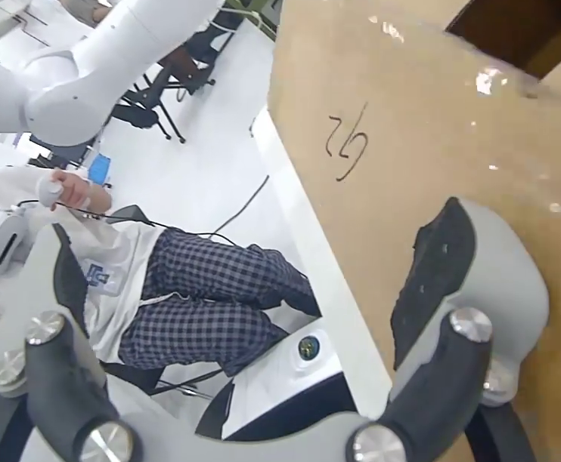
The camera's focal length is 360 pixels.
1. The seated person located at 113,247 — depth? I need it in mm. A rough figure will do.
917 mm.
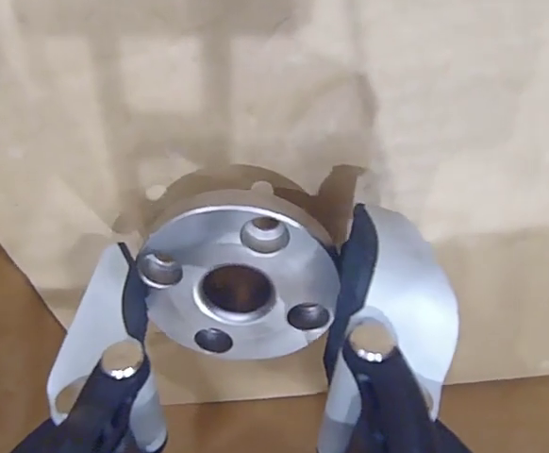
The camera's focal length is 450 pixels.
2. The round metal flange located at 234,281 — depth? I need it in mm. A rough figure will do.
121 mm.
